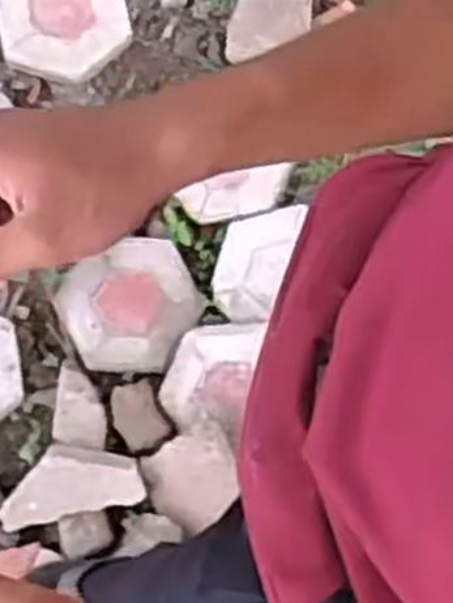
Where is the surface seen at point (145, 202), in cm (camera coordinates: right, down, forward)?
(-3.5, -4.3, 42.9)

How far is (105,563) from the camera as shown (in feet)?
4.38

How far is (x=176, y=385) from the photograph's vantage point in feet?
4.71

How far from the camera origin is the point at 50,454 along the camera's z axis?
4.555 ft

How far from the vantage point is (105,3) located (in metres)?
1.56

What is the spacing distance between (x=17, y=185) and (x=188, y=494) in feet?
3.31

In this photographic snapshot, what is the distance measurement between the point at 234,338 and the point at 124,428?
0.669 ft

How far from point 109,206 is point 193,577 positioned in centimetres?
32.5

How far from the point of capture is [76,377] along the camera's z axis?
4.765 ft

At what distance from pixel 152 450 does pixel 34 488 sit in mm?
171

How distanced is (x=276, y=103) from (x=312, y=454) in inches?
5.90

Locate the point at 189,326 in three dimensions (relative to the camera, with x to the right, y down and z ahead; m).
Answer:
(-0.055, 0.037, 1.484)

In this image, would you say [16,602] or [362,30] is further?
[362,30]

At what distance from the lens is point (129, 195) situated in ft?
1.40

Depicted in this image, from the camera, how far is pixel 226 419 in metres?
1.43

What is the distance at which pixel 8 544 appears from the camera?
4.575 ft

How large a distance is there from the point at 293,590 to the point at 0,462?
3.333ft

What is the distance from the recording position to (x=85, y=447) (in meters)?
1.43

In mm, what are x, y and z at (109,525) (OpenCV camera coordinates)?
(-164, 310, 1393)
